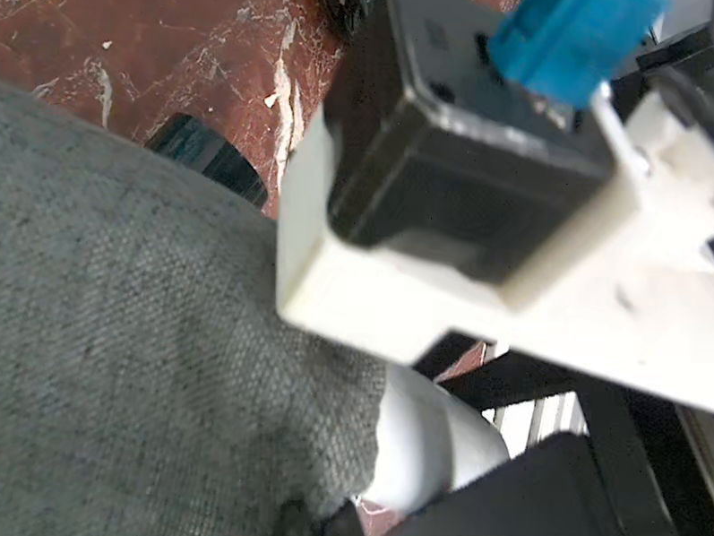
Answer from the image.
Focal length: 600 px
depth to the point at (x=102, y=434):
96 millimeters
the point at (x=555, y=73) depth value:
79 millimeters
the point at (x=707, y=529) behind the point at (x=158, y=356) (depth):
29 millimeters
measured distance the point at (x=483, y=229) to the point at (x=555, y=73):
22 millimeters
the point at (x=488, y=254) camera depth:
82 millimeters
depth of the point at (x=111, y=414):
95 millimeters
